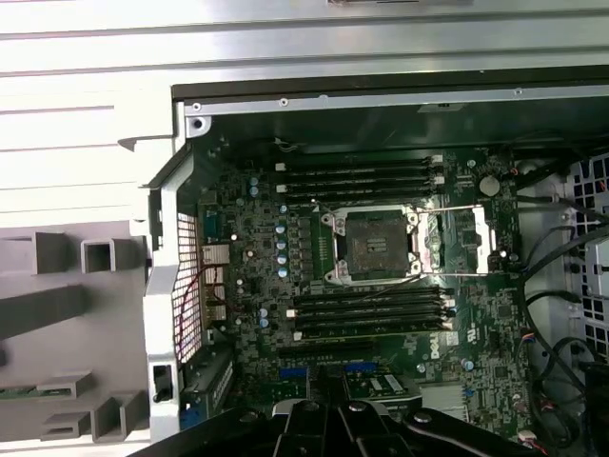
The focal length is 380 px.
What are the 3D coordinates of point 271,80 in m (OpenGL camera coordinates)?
(-0.018, 0.087, -0.214)

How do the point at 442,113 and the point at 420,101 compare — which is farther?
the point at 442,113

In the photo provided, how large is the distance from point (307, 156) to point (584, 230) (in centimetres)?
28.1

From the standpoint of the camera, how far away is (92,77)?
1.250ft

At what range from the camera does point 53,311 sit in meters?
0.328

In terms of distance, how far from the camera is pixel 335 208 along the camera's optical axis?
36.5 cm

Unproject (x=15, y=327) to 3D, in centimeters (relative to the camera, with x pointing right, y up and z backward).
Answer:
(-21.6, -7.1, -28.0)

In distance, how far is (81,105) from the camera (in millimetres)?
380

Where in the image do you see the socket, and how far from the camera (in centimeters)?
[373, 243], 36.3 centimeters

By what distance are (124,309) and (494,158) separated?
1.298 ft

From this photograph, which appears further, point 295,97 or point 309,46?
point 309,46

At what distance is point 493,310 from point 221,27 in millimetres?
395

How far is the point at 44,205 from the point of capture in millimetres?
377

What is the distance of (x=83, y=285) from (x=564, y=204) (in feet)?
1.610

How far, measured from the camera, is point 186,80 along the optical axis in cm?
38.3

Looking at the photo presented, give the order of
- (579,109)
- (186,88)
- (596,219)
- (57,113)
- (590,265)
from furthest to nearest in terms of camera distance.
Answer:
1. (57,113)
2. (596,219)
3. (590,265)
4. (579,109)
5. (186,88)

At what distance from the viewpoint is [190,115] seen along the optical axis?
21.4cm

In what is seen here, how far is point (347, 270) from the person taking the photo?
0.360 m
